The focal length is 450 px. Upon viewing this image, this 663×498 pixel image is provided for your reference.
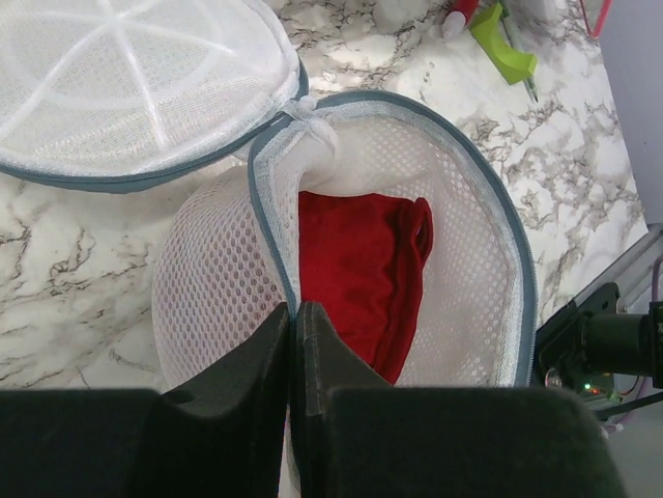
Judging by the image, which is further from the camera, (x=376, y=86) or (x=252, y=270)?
(x=376, y=86)

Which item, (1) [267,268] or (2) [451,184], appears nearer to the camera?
(1) [267,268]

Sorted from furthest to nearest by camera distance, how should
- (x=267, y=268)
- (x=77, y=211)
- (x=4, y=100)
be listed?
1. (x=77, y=211)
2. (x=4, y=100)
3. (x=267, y=268)

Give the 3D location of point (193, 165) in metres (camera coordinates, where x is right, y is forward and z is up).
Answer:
(-0.056, 0.181, 0.034)

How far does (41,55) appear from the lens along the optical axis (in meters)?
0.185

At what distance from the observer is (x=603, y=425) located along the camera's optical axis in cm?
50.3

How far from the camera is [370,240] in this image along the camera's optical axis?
0.752 feet

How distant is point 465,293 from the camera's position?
22.5cm

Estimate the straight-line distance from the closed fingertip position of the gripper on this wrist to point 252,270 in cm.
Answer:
2.3

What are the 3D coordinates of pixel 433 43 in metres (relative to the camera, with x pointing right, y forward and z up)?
(0.091, 0.404, 0.184)

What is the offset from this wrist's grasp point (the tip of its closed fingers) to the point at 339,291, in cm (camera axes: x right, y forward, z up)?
(1.5, 7.1, 0.0)

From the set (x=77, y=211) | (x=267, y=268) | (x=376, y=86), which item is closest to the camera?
(x=267, y=268)

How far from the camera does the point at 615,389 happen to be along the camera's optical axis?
1.703 feet

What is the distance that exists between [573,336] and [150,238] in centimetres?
43.7

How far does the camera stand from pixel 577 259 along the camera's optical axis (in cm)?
51.8

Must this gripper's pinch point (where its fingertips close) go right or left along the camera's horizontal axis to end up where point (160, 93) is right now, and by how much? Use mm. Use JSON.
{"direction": "left", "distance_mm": 59}

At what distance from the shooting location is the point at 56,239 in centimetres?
21.3

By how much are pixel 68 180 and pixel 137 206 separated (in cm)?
6.0

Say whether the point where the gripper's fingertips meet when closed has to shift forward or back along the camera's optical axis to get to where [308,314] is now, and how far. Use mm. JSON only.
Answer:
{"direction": "back", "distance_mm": 24}

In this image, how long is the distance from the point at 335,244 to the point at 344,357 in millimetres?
131

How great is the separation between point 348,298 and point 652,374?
0.360 m

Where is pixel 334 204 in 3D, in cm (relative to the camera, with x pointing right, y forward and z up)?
(0.1, 22.7, 2.2)

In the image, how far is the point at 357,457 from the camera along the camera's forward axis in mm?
31

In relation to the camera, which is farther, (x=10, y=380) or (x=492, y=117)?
(x=492, y=117)

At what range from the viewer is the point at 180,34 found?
19.1 cm

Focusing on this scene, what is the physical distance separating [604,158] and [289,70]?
1.767 feet

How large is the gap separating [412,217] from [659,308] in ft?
1.099
